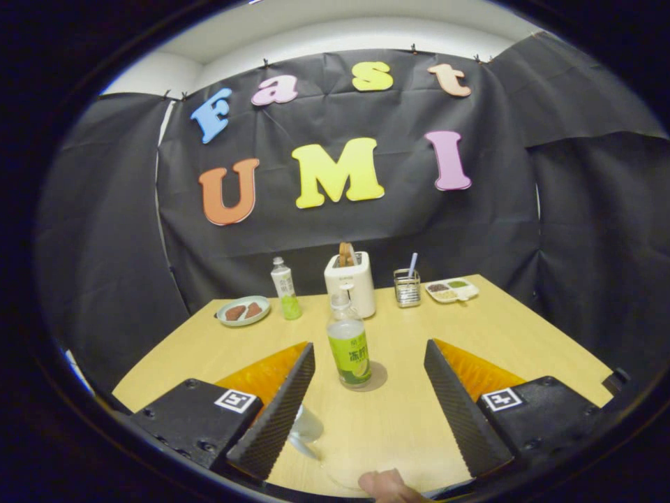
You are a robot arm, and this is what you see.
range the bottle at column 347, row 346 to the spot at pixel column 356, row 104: 38.6 in
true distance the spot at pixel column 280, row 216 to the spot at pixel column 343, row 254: 13.9 in
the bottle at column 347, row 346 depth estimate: 12.2 in
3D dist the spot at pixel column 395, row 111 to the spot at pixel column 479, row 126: 15.0 in
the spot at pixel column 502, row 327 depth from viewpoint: 14.9 in
